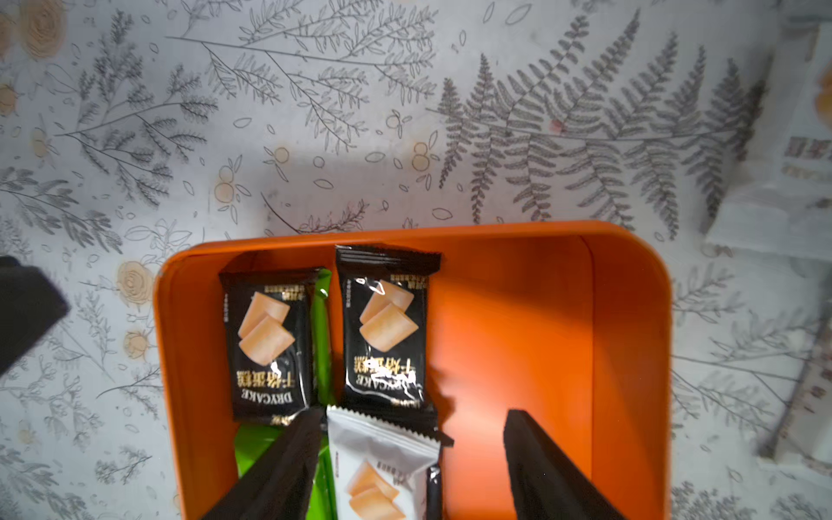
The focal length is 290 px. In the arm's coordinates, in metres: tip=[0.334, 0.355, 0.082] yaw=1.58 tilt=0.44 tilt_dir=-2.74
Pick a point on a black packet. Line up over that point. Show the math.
Black packet: at (384, 328)
Where the gripper would land: (433, 355)
Offset right in the picture ≈ -0.022 m
Offset up in the picture ≈ 0.016 m
Picture right, in the arm's axes = (cos(yaw), sin(yaw)) = (cos(1.58), sin(1.58)) = (-0.009, 1.000)
Picture up, in the arm's axes = (-sin(yaw), cos(yaw)) = (-1.000, -0.009)
Move = offset right × picture right + offset up × picture up = -0.022 × (-0.009, 1.000) + 0.016 × (-1.000, -0.009) = (-0.016, -0.022) m
Target = tip + move = (0.334, 0.355) + (-0.016, -0.022) = (0.318, 0.333) m
Length of the move = √((-0.016)² + (-0.022)²) = 0.027 m
Lined up to begin with (within 0.02 m)? 0.027 ≥ 0.02, so no
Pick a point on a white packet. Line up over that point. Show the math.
White packet: at (383, 468)
Where the gripper would land: (433, 355)
Offset right in the picture ≈ -0.018 m
Offset up in the picture ≈ -0.038 m
Picture right, in the arm's axes = (cos(yaw), sin(yaw)) = (cos(1.58), sin(1.58)) = (-0.009, 1.000)
Picture up, in the arm's axes = (-sin(yaw), cos(yaw)) = (-1.000, -0.009)
Move = offset right × picture right + offset up × picture up = -0.018 × (-0.009, 1.000) + (-0.038) × (-1.000, -0.009) = (0.038, -0.018) m
Target = tip + move = (0.334, 0.355) + (0.038, -0.018) = (0.372, 0.337) m
Length of the move = √(0.038² + (-0.018)²) = 0.042 m
Lined up to begin with (within 0.02 m)? 0.042 ≥ 0.02, so no
